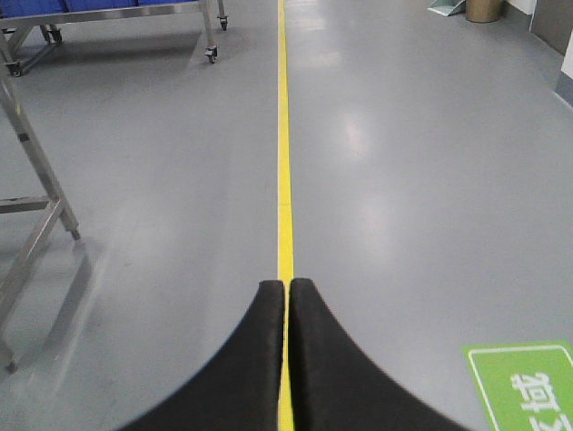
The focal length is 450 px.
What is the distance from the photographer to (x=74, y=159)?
2.180 meters

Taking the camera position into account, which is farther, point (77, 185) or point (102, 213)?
point (77, 185)

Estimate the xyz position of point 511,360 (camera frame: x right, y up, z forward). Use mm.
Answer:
(592, -381, 1203)

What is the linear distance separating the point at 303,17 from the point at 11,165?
259.0 centimetres

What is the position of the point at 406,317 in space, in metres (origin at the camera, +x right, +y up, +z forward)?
(0.350, -0.299, 1.327)

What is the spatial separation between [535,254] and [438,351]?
1.743ft

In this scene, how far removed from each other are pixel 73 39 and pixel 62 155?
6.630 ft

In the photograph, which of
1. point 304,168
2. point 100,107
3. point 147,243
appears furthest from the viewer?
point 100,107

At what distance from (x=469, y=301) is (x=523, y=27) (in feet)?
8.527

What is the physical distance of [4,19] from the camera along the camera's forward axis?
288.0 cm

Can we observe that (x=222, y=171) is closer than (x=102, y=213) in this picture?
No

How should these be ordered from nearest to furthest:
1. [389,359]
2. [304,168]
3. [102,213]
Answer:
[389,359]
[102,213]
[304,168]

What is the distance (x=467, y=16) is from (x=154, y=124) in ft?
8.208

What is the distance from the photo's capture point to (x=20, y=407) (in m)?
1.200

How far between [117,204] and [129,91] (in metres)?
1.202

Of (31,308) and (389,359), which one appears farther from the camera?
(31,308)

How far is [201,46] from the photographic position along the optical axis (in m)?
3.361

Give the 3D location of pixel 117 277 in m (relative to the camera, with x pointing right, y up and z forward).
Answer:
(-0.576, -0.212, 1.541)

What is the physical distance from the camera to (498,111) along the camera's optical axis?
2248 mm

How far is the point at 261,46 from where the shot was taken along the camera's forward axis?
326.1 cm

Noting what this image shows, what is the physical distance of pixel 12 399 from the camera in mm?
1220

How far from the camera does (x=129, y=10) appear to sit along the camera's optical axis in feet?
9.504

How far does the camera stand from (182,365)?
126.0 centimetres
